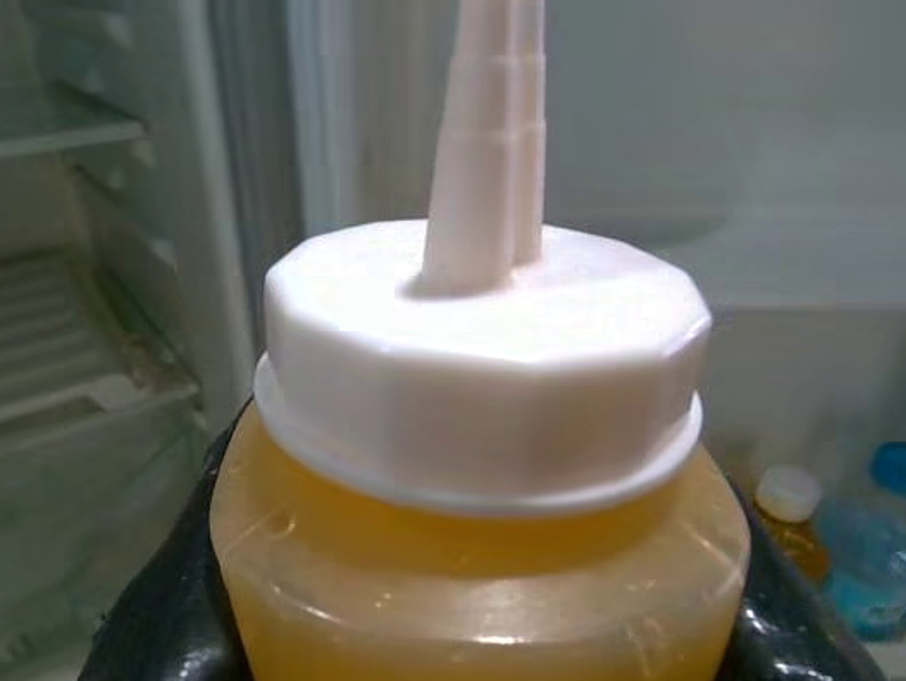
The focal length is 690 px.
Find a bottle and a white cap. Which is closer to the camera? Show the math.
Bottle: pixel (481, 530), depth: about 5.4 cm
White cap: pixel (791, 495), depth: about 35.2 cm
Compare the depths: 5.4 < 35.2
Answer: bottle
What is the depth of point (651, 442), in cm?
5.8
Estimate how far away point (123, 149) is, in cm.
40.5
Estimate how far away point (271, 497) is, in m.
0.060
